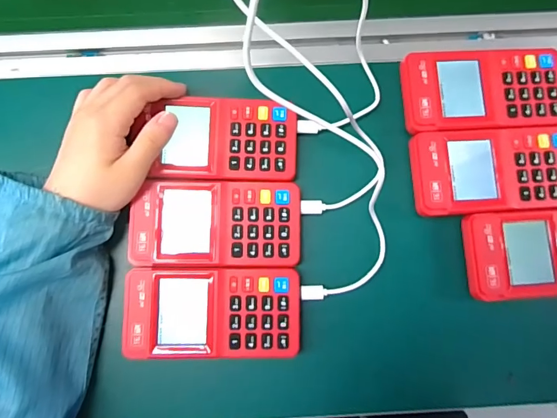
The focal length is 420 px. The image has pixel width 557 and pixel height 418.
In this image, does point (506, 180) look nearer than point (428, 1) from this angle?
Yes

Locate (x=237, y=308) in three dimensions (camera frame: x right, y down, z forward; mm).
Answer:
(-32, 77, 329)

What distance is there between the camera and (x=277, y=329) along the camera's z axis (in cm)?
32.9

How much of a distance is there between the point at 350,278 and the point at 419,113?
0.15 meters

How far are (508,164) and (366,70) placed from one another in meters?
0.14

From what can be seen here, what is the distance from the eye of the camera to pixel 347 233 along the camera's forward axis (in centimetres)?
35.0

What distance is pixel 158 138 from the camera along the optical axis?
30.7cm

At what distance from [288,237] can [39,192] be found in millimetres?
190

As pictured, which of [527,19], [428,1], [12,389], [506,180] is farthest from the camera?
[428,1]

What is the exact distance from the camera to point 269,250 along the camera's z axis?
0.34 meters

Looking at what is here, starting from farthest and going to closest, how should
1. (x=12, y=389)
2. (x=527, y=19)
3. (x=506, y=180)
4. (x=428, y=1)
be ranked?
(x=428, y=1)
(x=527, y=19)
(x=506, y=180)
(x=12, y=389)

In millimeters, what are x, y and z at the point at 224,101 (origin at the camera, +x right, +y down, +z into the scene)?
(-45, -90, 346)

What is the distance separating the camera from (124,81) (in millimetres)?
320

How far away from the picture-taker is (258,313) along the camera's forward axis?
12.97 inches

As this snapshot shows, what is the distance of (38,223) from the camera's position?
0.967 ft

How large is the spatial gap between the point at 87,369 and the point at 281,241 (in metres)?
0.18

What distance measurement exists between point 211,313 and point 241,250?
0.177 ft

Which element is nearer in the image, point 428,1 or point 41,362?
point 41,362

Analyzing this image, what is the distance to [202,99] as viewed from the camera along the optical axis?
1.145ft

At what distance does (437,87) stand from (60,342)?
358 mm

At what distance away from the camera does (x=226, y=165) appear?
1.116 feet

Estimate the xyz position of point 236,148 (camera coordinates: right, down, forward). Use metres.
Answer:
(-0.034, -0.050, 0.342)
